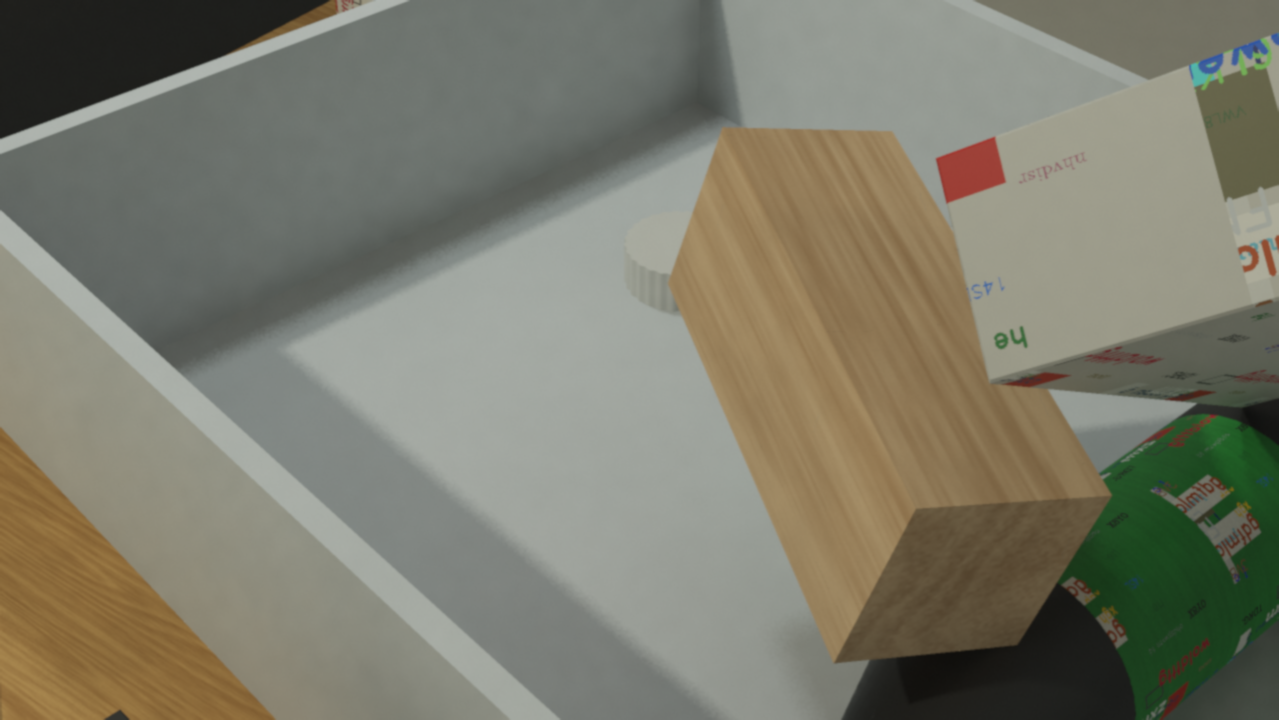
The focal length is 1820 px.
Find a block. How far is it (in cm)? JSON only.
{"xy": [874, 398], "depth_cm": 51.0}
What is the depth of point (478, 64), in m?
0.83
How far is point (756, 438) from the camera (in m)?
0.57
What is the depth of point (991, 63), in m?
0.78
